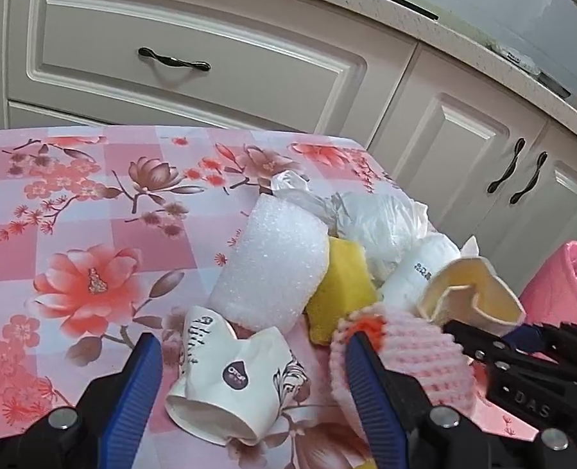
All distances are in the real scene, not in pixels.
Input: How long would a straight line from the spot at pixel x=27, y=301 to the spot at pixel x=441, y=451 be?
Output: 9.3 inches
Input: Is the spot at pixel x=92, y=460 in excess of 3.9 inches from the lens? Answer yes or no.
Output: No
Input: The spot at pixel x=262, y=61 closer than 12 inches to the lens? Answer yes or no.
Output: No
Input: which is nearer, the spot at pixel x=441, y=451 or the spot at pixel x=385, y=388
Output: The spot at pixel x=441, y=451
Input: The spot at pixel x=27, y=301 and the spot at pixel x=37, y=49: which is further from the camera?
Output: The spot at pixel x=37, y=49
Input: what depth is the spot at pixel x=459, y=381 at
Output: 7.4 inches
